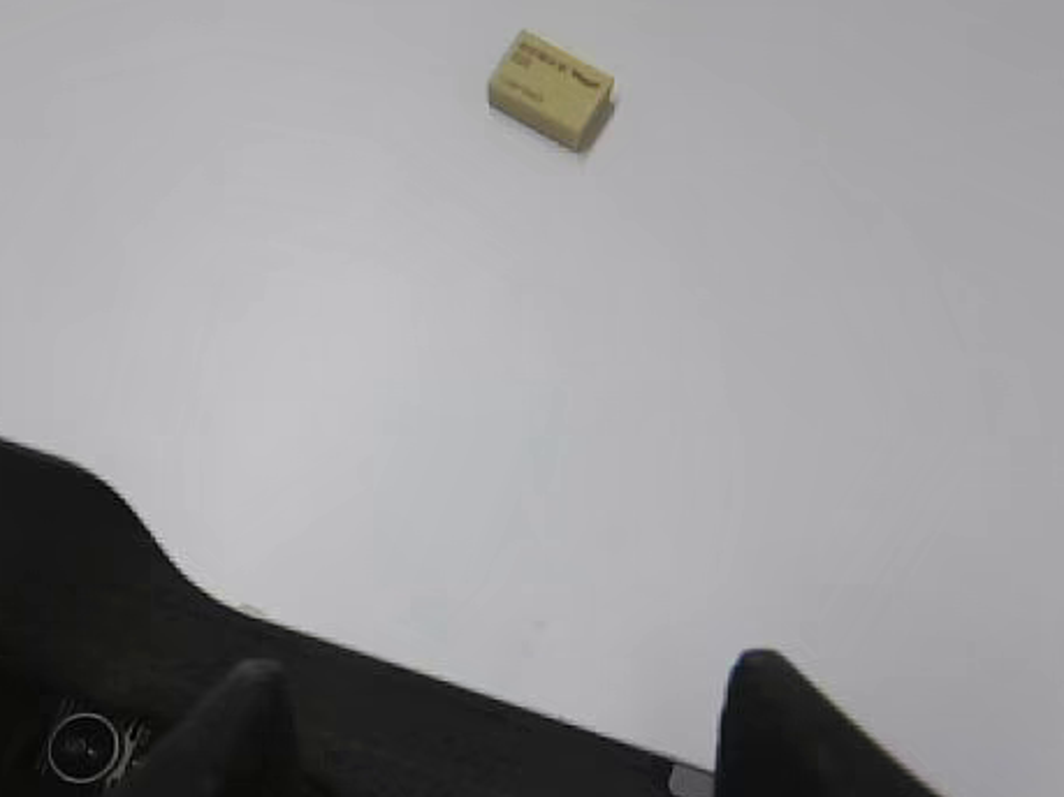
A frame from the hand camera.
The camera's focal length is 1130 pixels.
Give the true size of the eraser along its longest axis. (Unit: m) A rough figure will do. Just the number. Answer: 0.03
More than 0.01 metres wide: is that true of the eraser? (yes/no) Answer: yes
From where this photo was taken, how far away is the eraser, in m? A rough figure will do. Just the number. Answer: 0.33
